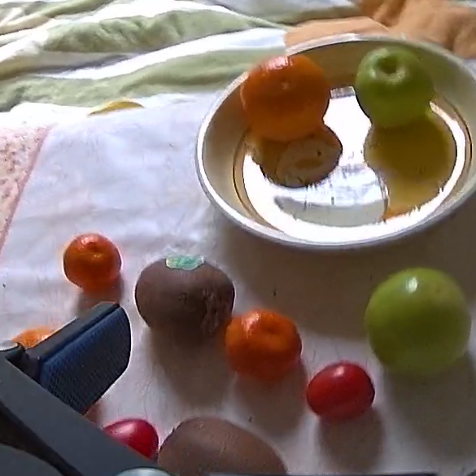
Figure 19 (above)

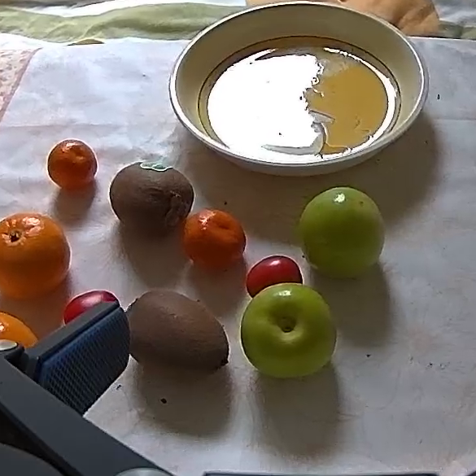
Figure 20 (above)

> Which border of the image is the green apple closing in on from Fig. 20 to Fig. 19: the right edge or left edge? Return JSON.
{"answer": "right edge"}
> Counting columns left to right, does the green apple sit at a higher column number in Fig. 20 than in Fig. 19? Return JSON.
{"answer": "no"}
